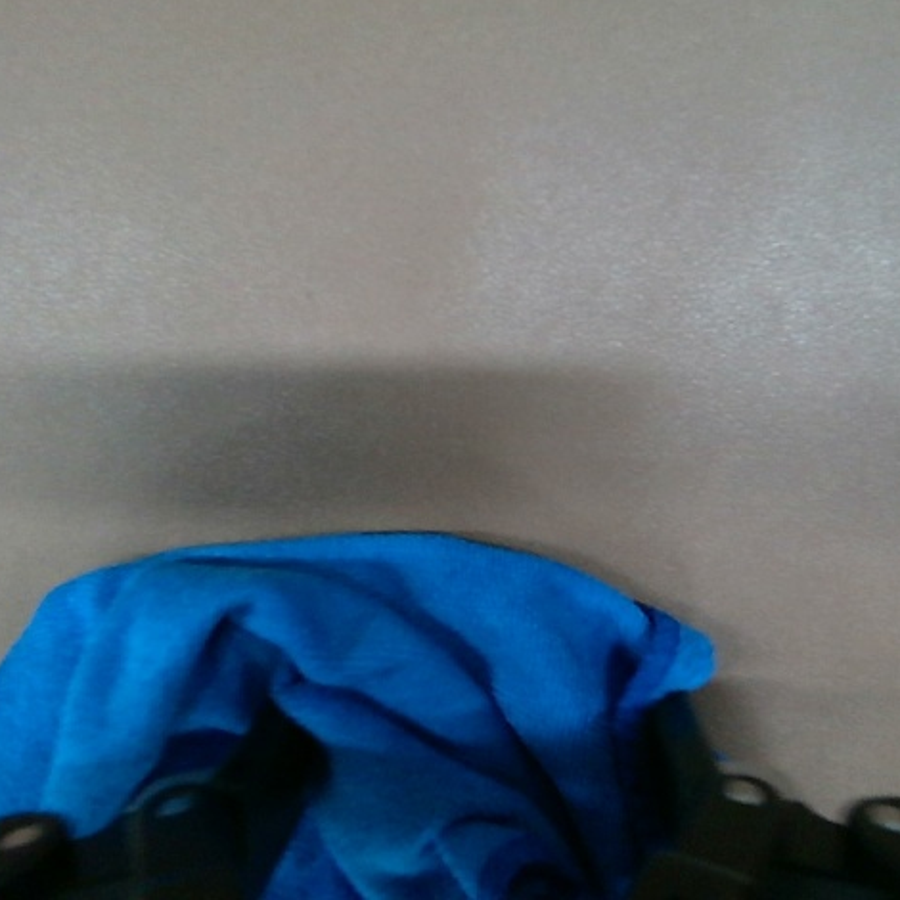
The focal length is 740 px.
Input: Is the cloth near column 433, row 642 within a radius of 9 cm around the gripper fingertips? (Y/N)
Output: Y
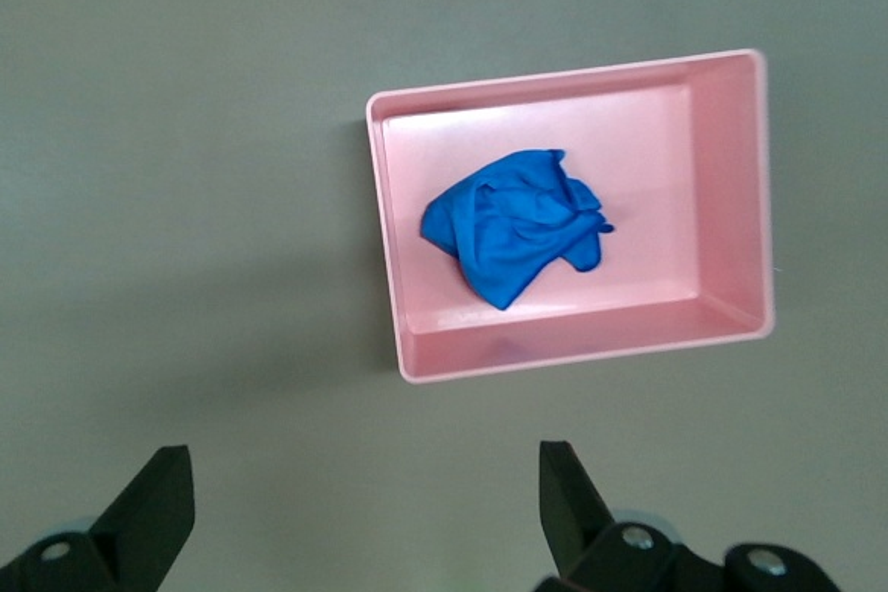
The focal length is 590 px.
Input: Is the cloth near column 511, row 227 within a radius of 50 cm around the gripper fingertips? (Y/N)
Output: Y
